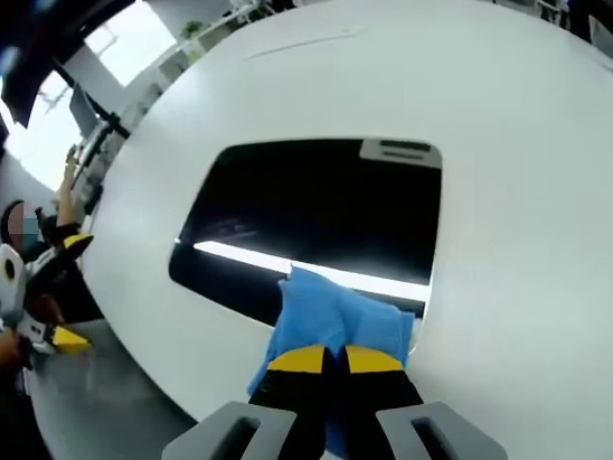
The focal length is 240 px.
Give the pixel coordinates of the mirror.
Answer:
(322,207)

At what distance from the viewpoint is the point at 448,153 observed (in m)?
0.16

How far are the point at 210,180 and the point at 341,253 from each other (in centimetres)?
17.1

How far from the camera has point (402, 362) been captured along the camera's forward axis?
0.322ft

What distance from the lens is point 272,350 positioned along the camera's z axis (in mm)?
120

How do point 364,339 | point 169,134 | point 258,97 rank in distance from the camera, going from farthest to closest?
1. point 169,134
2. point 258,97
3. point 364,339

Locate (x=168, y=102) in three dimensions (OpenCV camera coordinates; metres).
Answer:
(-0.418, -0.381, 0.541)

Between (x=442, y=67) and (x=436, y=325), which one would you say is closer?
(x=436, y=325)

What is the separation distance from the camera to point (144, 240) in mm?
261

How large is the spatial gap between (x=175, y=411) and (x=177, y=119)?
505 mm

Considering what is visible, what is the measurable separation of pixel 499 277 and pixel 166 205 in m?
0.35

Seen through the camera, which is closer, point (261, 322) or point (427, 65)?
point (261, 322)

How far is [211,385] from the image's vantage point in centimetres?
14.8

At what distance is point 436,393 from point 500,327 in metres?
0.06

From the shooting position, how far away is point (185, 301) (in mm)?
191

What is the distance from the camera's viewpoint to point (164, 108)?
0.52 meters

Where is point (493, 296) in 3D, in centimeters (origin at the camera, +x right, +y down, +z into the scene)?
(11.4, 4.0, 10.7)

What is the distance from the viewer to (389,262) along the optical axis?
0.447ft
